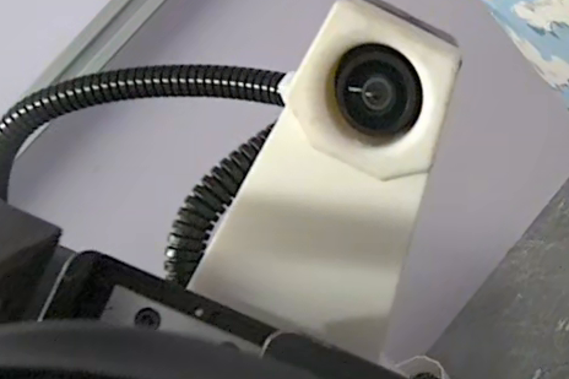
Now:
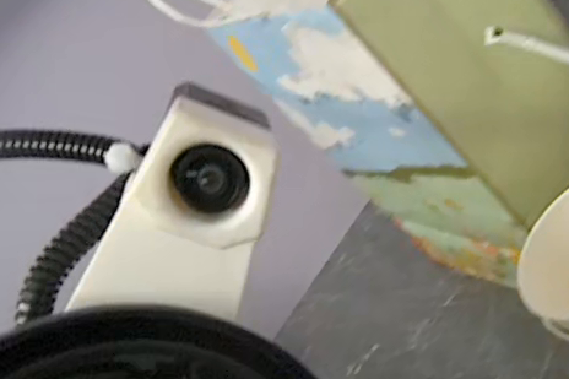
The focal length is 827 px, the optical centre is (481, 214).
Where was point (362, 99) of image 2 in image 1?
out of view
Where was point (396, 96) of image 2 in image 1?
out of view
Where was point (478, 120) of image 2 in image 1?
out of view
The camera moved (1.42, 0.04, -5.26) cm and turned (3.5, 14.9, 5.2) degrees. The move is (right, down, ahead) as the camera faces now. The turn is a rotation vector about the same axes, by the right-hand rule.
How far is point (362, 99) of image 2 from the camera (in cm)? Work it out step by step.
Match in image 1: out of view, so can't triangulate
Depth ≈ 49.7 cm
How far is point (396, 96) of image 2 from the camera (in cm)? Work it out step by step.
Match in image 1: out of view, so can't triangulate
Depth ≈ 46.1 cm
